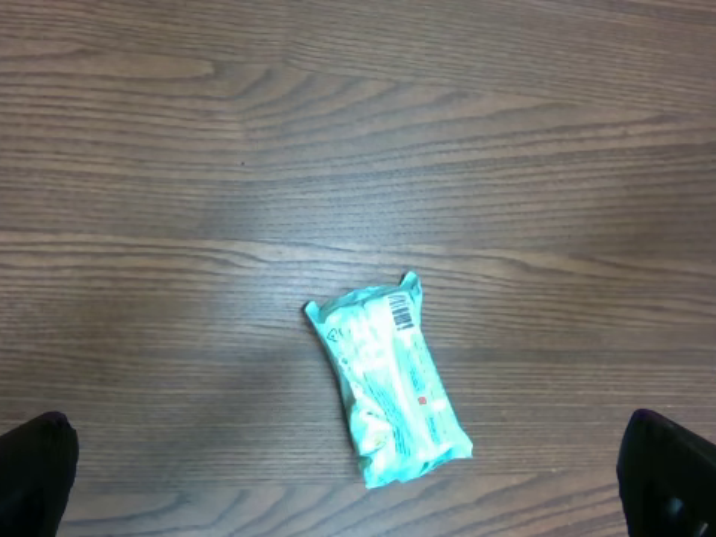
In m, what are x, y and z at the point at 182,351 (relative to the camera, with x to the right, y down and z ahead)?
(-0.114, 0.054, 0.307)

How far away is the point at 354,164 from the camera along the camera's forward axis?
0.34 metres

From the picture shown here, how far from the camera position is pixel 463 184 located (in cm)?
36.3

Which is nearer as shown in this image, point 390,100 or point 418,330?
point 418,330

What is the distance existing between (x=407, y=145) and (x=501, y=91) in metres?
0.09

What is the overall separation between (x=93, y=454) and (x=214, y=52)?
0.27 meters

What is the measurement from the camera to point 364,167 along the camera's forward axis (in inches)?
13.59

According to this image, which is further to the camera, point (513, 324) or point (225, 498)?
point (513, 324)

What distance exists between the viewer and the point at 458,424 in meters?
0.32

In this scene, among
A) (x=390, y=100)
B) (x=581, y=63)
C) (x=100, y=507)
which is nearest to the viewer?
(x=100, y=507)

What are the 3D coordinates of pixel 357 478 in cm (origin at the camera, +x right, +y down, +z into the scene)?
(-0.1, 14.3, 32.9)

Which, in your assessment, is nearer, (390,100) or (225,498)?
(225,498)

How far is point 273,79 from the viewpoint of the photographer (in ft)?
1.09

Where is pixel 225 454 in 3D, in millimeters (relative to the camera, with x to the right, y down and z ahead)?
(-86, 121, 310)

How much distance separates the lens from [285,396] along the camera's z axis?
0.32 metres

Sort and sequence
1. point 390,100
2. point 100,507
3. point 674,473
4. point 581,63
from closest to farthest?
1. point 674,473
2. point 100,507
3. point 390,100
4. point 581,63

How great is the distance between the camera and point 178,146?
0.32m

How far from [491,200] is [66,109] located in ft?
0.98

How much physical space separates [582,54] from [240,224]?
0.30 m

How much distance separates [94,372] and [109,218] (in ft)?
0.32

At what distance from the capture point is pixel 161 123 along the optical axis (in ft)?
1.03

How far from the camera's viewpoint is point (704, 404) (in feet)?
1.32

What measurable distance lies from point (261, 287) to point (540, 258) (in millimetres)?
210
